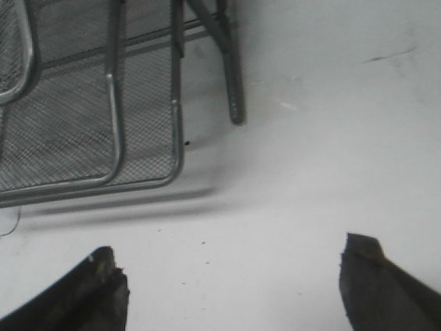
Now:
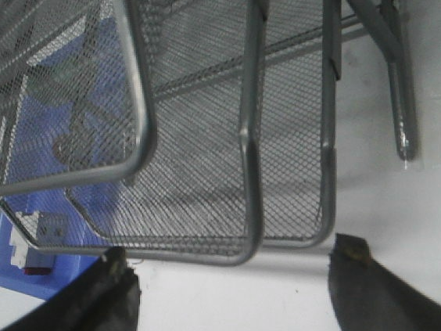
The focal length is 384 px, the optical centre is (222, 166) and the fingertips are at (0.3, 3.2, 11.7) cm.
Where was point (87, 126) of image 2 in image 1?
out of view
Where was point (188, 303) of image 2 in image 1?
[61, 260]
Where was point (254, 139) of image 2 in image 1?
[117, 80]
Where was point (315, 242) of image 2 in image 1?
[170, 179]
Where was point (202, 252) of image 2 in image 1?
[76, 179]
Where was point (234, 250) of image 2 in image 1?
[103, 174]
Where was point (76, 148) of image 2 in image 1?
out of view
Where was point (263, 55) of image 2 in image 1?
[122, 35]
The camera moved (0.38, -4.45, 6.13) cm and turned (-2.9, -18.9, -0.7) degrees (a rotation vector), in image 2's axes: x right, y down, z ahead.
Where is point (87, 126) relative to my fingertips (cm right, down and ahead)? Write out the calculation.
In image 1: out of view, so can't triangulate
Estimated depth ≈ 16.1 cm
Right of the camera = (x − centre x) × depth / focal length = (87 − 222) × 16.1 / 384 = -5.7 cm
Down from the camera = (y − centre y) × depth / focal length = (126 − 166) × 16.1 / 384 = -1.7 cm
Offset = (right, down, depth) − fingertips = (-5.7, -1.7, 16.1) − (0.3, 3.2, 11.7) = (-6.0, -4.9, 4.4) cm
Between the fingers? no
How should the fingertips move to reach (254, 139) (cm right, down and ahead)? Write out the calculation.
In image 1: (117, 80)
Lens distortion: small
Without the rotation = (117, 80) rotated by (2.9, 18.9, 0.7) degrees = (247, 62)
Parallax in y = 62 − 139 = -77 px
Pixels from centre = 62 − 166 = -104 px
Depth = (focal length × move down − pixels from centre × move ahead) / parallax = (384 × (-4.45) − (-104) × 6.13) / (-77) = (-1708.8 − (-637.52)) / (-77) = -1071.28 / (-77) = 13.9 cm
Right of the camera = (x − centre x) × depth / focal length = (254 − 222) × 13.9 / 384 = 1.2 cm
Down from the camera = (y − centre y) × depth / focal length = (139 − 166) × 13.9 / 384 = -1.0 cm
Offset = (right, down, depth) − fingertips = (1.2, -1.0, 13.9) − (0.3, 3.2, 11.7) = (0.9, -4.2, 2.2) cm
Between the fingers? no
